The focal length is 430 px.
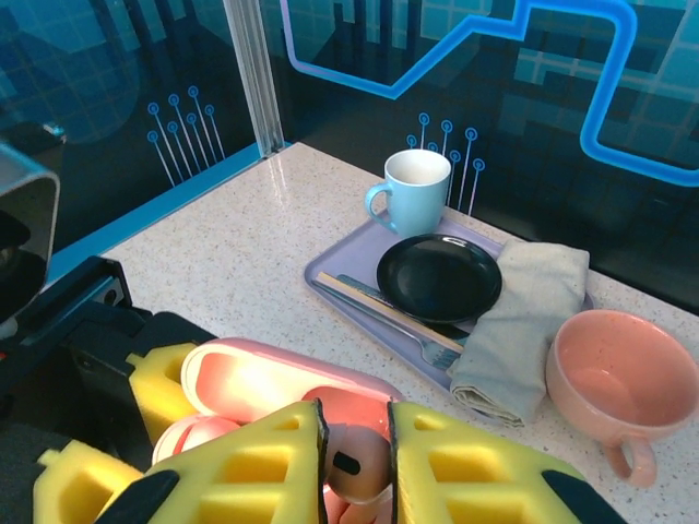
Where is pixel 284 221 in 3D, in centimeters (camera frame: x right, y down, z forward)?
(-10.1, -6.9, 65.0)

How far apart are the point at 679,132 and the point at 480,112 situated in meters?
0.211

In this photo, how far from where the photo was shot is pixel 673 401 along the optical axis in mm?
361

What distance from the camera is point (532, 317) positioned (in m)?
0.459

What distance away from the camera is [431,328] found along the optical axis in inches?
19.03

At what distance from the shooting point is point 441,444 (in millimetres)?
70

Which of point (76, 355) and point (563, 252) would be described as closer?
point (76, 355)

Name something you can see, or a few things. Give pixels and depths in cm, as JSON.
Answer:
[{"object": "pink cup", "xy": [623, 377], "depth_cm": 41.8}]

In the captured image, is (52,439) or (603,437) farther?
(603,437)

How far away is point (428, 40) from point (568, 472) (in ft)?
1.854

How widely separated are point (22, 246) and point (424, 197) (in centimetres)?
47.4

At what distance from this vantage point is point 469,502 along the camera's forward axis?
0.057 meters

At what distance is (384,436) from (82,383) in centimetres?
8.9

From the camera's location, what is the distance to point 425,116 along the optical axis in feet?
1.956

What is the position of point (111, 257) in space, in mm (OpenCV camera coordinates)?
(-345, -13, 613)

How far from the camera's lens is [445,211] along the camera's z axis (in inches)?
25.43

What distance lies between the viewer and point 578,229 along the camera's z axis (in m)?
0.536
